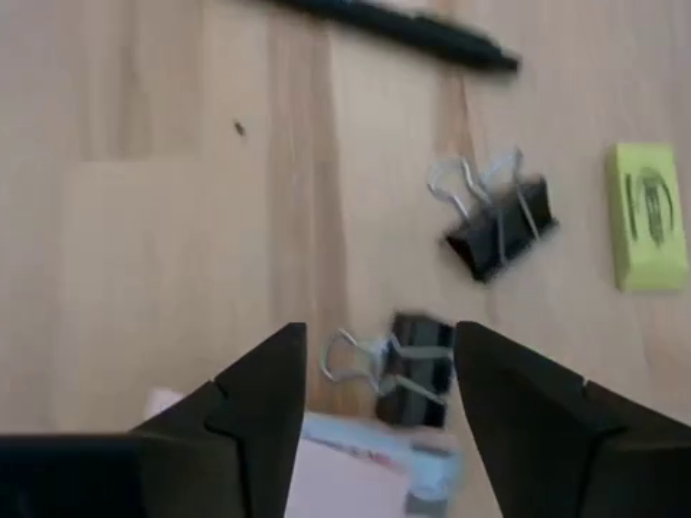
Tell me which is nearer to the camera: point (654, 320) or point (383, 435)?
point (383, 435)

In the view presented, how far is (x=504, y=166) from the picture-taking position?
0.163 m

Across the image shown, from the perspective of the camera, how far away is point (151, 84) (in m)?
0.164

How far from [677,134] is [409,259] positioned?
0.357ft

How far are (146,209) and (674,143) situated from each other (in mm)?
187

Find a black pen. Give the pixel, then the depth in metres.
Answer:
(405, 29), 0.166 metres

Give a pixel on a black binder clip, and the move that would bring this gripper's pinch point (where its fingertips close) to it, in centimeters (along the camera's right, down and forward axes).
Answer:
(398,370), offset (0.8, 1.4, 3.0)

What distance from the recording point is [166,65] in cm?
16.6

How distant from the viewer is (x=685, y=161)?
16.7cm

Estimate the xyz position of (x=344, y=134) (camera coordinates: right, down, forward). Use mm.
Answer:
(0, -44, 163)

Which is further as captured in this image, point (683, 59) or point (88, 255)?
point (683, 59)

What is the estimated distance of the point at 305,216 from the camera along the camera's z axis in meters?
0.157

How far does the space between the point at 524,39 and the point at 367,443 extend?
0.503 ft

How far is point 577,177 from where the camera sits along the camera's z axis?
16.4 centimetres

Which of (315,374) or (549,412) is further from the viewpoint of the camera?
(315,374)

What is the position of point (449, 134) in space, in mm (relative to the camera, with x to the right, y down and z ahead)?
(37, -44, 165)

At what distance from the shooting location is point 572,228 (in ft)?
0.525

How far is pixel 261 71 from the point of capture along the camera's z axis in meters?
0.167

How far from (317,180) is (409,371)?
70mm
